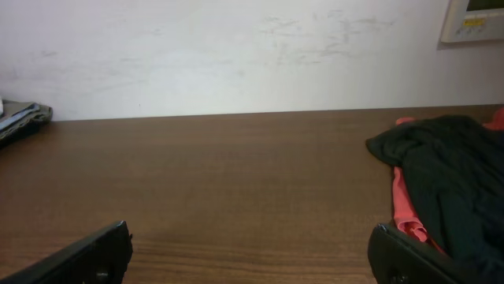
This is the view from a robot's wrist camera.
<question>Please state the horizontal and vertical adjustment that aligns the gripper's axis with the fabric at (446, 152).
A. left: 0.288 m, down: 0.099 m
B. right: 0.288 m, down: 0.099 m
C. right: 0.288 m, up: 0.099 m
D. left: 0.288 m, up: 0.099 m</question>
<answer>B.</answer>
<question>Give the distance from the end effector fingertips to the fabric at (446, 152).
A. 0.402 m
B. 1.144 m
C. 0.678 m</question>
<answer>A.</answer>
